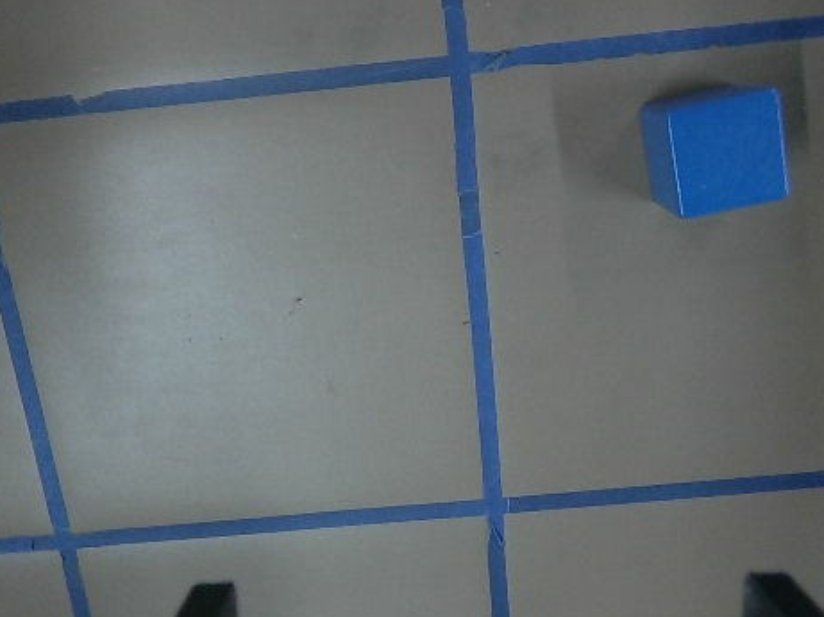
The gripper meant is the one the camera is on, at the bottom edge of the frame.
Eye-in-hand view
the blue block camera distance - 362 millimeters
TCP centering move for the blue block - right by 114 millimeters, up by 101 millimeters
